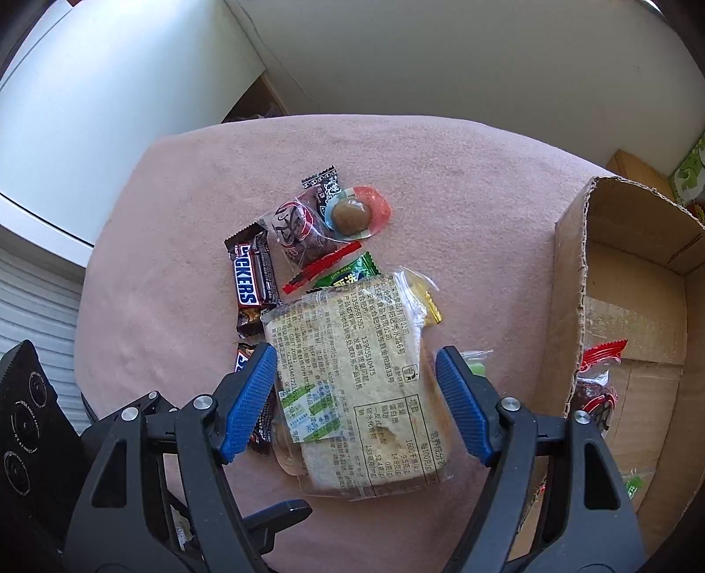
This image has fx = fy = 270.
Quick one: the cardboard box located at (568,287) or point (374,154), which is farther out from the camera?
point (374,154)

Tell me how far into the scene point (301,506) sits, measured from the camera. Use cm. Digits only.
7.5

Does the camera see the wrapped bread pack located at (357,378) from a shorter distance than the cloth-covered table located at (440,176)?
Yes

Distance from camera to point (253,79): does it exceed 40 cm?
Yes

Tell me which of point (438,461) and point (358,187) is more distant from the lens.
point (358,187)

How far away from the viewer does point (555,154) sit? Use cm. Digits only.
15.9

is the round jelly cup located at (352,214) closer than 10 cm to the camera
No

